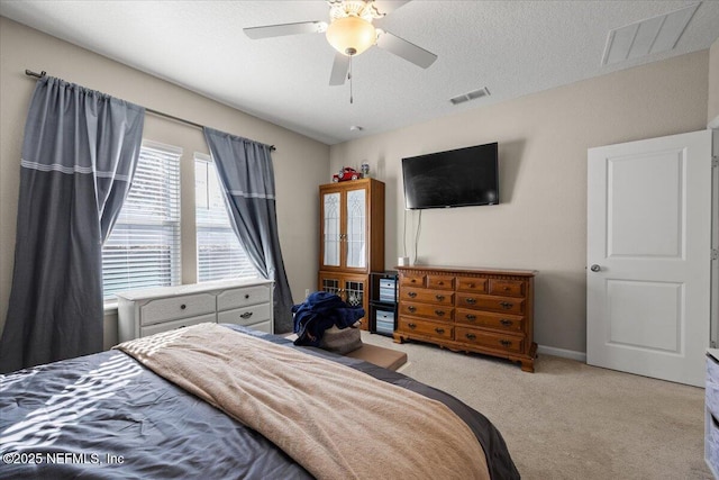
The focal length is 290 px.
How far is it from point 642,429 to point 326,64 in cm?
354

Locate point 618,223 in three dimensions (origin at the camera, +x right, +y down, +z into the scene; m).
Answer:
(2.35, -0.15, 2.63)

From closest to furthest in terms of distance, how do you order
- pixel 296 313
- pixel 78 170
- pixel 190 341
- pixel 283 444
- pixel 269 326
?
1. pixel 283 444
2. pixel 190 341
3. pixel 296 313
4. pixel 78 170
5. pixel 269 326

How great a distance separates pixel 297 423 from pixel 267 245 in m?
2.98

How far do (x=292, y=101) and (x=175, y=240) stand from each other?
195 cm

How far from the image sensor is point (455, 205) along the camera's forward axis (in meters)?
3.44

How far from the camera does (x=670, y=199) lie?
2438 mm

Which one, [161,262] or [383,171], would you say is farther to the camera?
[383,171]

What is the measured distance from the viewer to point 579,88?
9.46ft

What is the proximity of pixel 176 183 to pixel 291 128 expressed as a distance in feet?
5.66

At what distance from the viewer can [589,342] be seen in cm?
275

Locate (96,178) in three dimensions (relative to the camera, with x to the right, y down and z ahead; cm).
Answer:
(-214, -50, 235)

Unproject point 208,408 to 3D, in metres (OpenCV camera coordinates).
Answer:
(-0.53, 0.59, 1.01)

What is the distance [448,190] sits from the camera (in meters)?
3.48

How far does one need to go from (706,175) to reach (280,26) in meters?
3.33

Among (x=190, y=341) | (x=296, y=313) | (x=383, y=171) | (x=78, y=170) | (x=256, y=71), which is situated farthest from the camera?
(x=383, y=171)

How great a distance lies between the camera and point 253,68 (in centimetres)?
265

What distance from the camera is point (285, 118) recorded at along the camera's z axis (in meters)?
3.72

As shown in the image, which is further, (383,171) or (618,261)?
(383,171)

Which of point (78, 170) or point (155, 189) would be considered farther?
point (155, 189)

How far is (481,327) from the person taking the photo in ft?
9.53

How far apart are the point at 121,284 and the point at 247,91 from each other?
2.23 meters

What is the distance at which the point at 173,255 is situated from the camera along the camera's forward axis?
2.97 meters
